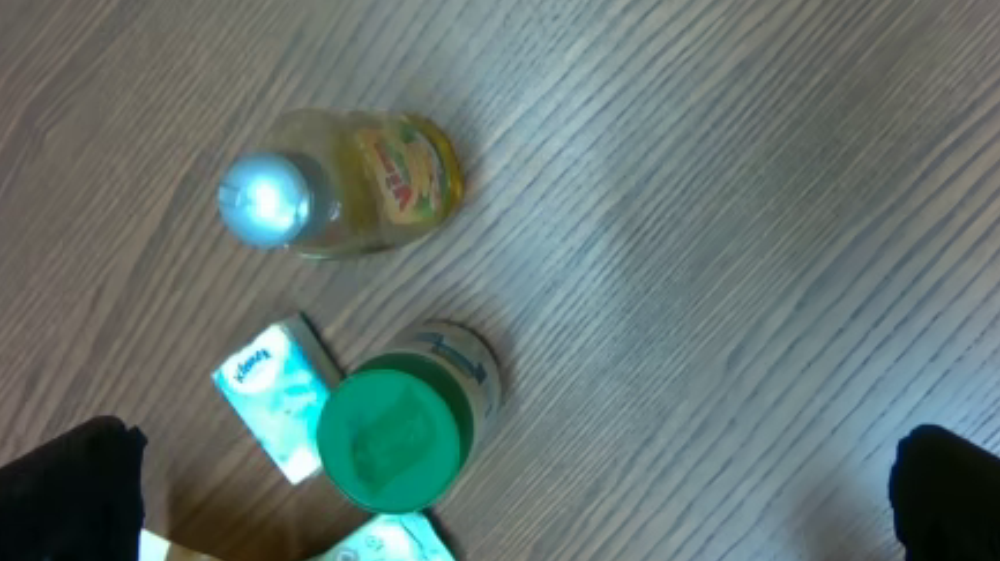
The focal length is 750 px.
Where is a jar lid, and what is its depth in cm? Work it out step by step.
Pixel: (391, 446)
Endpoints: (337, 387), (443, 493)
Size in the image = sqrt((443 - 337)^2 + (493 - 387)^2) = 150 px
Real size ≈ 6.5 cm
Depth = focal length * real size / size in the image = 750 * 6.5 / 150 = 32.5 cm
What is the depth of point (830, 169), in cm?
36.6
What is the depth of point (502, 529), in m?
0.406
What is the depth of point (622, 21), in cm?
37.7
